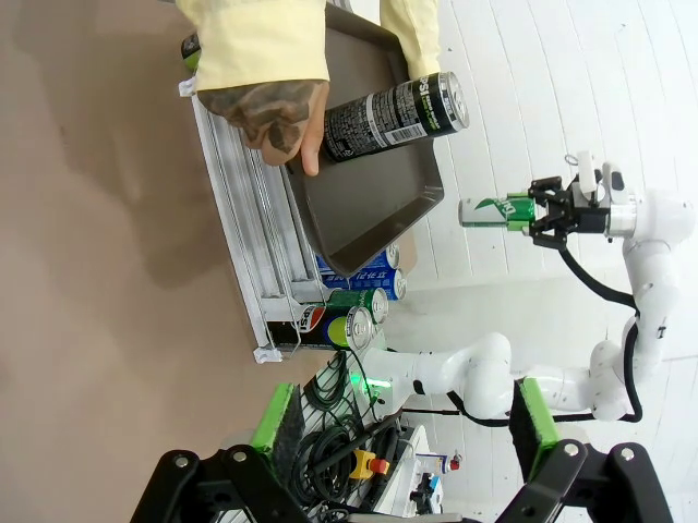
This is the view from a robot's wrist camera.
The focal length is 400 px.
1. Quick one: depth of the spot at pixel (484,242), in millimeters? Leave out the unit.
1866
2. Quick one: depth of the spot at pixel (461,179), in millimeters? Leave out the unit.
1855
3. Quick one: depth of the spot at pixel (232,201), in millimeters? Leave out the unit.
491
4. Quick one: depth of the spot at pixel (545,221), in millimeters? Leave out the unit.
593
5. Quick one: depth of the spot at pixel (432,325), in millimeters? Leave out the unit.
2110
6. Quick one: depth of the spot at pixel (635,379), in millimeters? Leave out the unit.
581
